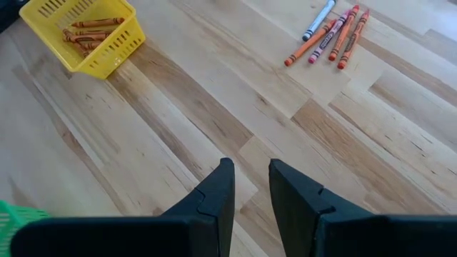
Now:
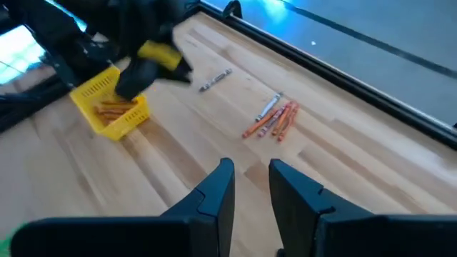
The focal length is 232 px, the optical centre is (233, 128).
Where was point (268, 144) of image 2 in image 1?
[324, 74]
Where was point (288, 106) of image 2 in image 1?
[352, 13]
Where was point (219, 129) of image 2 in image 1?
[248, 54]
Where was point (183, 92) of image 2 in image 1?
[187, 0]
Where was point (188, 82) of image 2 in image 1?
out of view
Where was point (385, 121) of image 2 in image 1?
out of view
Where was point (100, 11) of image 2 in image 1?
out of view
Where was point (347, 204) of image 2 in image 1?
on the gripper
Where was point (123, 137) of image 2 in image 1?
[111, 74]
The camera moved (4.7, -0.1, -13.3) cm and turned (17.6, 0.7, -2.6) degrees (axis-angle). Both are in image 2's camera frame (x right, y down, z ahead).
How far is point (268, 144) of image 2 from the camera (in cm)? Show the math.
Match in image 1: (324, 74)
Lens distortion: small
With the camera's turn undone = (324, 74) rotated by (-17.6, -0.7, 2.6) degrees = (320, 150)
Parallax in x = 320 − 268 = 52 px
Pixels from centre = 320 − 233 = 87 px
Depth = (focal length × move right − pixels from centre × move ahead) ÷ parallax = (232 × 4.7 − 87 × (-13.3)) ÷ 52 = (1090.4 − (-1157.1)) ÷ 52 = 2247.5 ÷ 52 = 43.2 cm
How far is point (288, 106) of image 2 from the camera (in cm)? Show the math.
Match in image 1: (352, 13)
Lens distortion: small
With the camera's turn undone = (352, 13) rotated by (-17.6, -0.7, 2.6) degrees = (341, 97)
Parallax in x = 341 − 288 = 53 px
Pixels from centre = 341 − 233 = 108 px
Depth = (focal length × move right − pixels from centre × move ahead) ÷ parallax = (232 × 4.7 − 108 × (-13.3)) ÷ 53 = (1090.4 − (-1436.4)) ÷ 53 = 2526.8 ÷ 53 = 47.7 cm
